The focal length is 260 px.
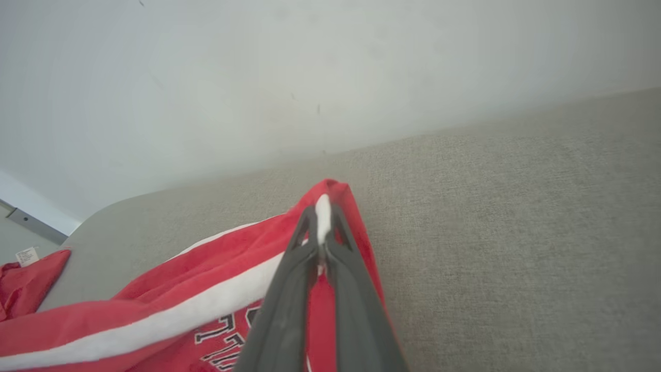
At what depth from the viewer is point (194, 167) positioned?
0.596 m

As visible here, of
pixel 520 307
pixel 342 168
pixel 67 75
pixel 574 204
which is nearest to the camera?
pixel 520 307

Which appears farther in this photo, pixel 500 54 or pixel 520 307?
pixel 500 54

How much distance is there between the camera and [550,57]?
328mm

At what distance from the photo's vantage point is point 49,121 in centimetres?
56.4

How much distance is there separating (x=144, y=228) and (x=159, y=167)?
279mm

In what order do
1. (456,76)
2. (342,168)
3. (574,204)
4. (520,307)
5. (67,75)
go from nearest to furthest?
(520,307), (574,204), (342,168), (456,76), (67,75)

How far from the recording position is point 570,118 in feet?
0.815

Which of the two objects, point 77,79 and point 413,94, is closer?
point 413,94

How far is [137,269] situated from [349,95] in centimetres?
39.7

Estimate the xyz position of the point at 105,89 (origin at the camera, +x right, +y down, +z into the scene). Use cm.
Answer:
(-44.8, -23.2, 48.0)

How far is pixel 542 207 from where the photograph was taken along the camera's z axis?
0.620 ft

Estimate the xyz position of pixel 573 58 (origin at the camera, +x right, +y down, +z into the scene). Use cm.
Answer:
(32.5, -20.0, 32.3)

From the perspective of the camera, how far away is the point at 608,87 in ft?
1.106

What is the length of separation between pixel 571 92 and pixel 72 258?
85.4cm

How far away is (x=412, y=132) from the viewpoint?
0.441 metres

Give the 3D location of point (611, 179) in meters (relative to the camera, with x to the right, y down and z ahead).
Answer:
(0.215, -0.021, 0.186)

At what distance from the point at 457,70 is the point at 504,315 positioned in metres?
0.346

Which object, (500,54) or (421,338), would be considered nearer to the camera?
(421,338)

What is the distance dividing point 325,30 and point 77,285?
513 mm

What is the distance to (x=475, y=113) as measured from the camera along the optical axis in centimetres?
39.9

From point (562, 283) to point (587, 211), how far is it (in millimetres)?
66

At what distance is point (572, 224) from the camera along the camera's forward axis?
0.565ft
